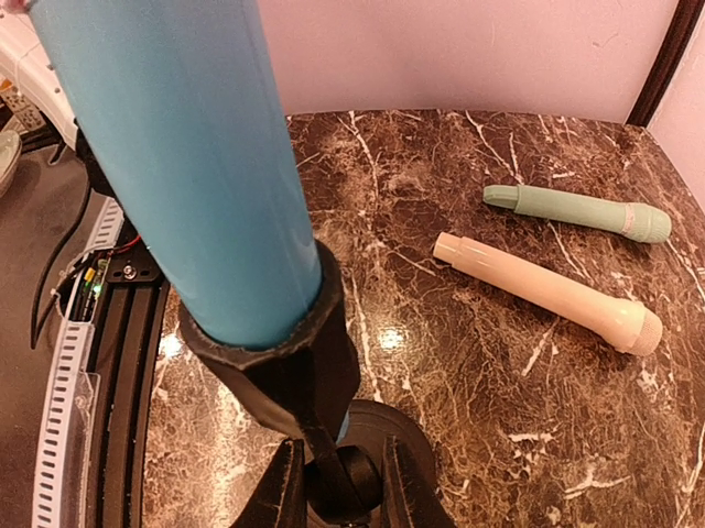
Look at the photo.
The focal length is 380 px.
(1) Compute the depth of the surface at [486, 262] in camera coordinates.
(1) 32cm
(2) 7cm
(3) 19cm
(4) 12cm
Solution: (1) 32cm
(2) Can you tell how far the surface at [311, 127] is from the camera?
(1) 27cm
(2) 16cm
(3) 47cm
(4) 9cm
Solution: (3) 47cm
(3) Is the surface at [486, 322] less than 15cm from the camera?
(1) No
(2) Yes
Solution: (1) No
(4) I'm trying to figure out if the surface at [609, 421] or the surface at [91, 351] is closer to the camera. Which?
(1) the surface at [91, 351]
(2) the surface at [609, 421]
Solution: (2) the surface at [609, 421]
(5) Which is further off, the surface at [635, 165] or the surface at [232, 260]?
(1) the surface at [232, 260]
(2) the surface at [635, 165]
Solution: (2) the surface at [635, 165]
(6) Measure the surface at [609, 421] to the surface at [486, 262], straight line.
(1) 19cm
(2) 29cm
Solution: (1) 19cm
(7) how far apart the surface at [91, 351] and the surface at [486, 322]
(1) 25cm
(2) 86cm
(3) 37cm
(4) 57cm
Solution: (3) 37cm
